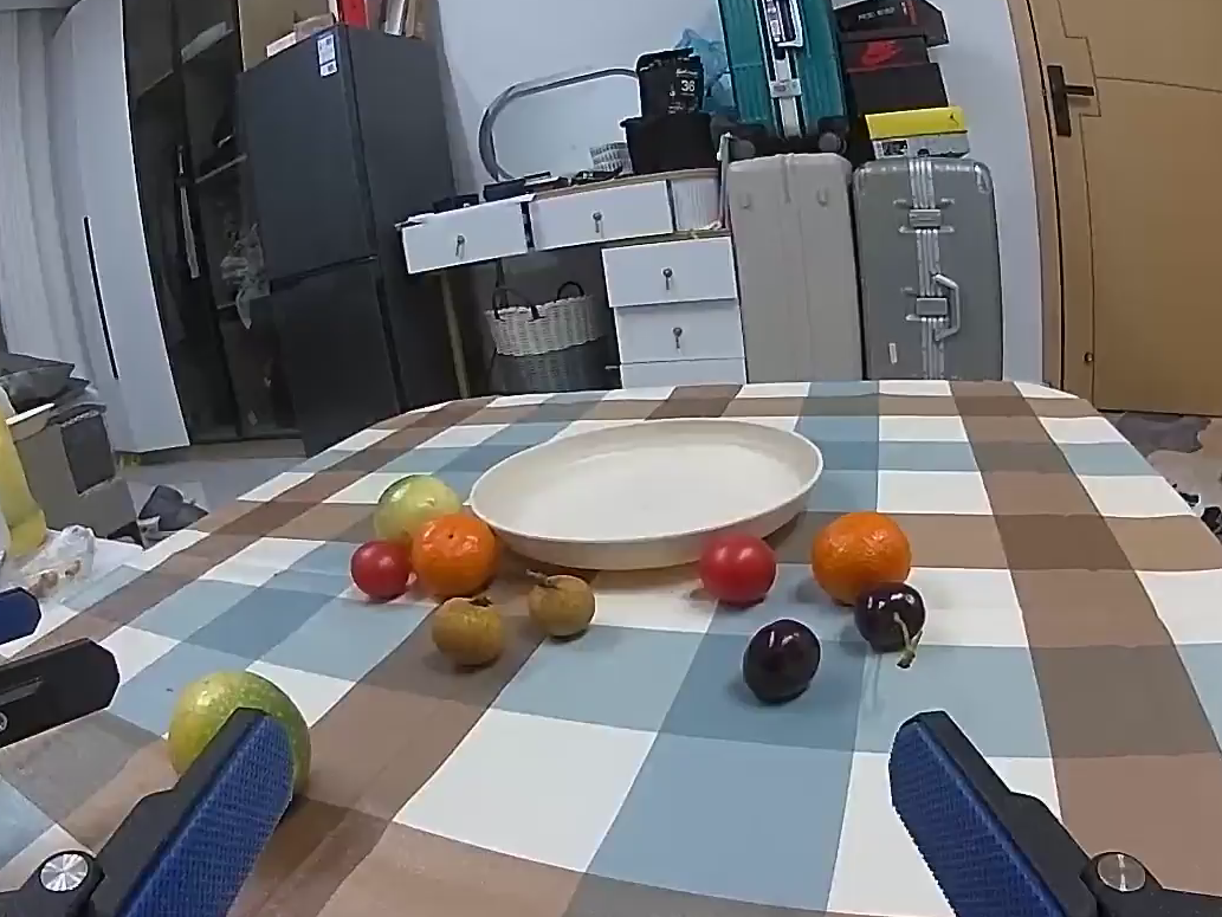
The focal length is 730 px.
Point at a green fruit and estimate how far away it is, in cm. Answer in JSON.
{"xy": [415, 502], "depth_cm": 36.7}
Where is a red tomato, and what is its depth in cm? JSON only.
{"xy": [737, 566], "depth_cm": 29.3}
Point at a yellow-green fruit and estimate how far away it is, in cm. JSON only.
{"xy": [560, 598], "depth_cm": 29.1}
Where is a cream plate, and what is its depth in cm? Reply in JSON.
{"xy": [626, 496], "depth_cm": 43.5}
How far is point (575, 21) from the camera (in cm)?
199.6
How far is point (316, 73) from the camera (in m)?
1.863
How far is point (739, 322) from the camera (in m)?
1.765
